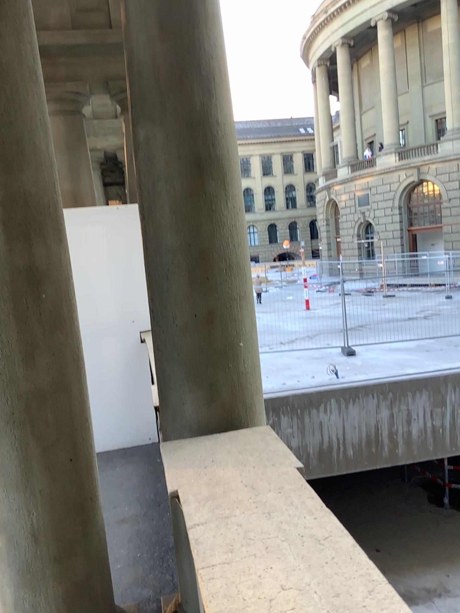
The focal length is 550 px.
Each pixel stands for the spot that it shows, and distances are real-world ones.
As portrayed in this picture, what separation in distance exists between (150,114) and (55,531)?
1.49 m

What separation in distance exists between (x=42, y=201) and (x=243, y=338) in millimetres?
854

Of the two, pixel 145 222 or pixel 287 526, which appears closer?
pixel 287 526

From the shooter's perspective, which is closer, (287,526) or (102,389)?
(287,526)

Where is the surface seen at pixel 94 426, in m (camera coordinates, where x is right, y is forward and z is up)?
(-1.17, 4.72, -1.03)

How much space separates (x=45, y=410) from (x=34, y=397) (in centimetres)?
6

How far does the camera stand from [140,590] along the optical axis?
2.62 metres

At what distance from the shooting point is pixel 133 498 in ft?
12.1

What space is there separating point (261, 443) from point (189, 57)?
4.37 feet

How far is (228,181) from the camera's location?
78.6 inches

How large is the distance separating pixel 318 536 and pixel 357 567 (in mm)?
124

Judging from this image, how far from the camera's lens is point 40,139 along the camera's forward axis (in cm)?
187

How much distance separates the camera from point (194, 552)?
1199mm

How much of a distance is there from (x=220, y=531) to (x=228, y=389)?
78 cm

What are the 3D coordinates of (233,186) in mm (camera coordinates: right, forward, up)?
(13, 2011, 443)

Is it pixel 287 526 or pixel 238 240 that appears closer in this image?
pixel 287 526

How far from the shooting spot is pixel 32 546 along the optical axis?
190cm

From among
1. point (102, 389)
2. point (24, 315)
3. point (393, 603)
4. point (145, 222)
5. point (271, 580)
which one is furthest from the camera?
point (102, 389)

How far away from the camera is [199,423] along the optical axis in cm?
199

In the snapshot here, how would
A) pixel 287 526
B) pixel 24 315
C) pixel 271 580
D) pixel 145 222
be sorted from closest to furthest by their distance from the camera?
pixel 271 580 → pixel 287 526 → pixel 24 315 → pixel 145 222

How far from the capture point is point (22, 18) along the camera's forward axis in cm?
184

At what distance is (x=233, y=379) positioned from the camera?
2.00m

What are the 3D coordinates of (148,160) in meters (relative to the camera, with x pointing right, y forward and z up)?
(-0.29, 1.92, 0.51)
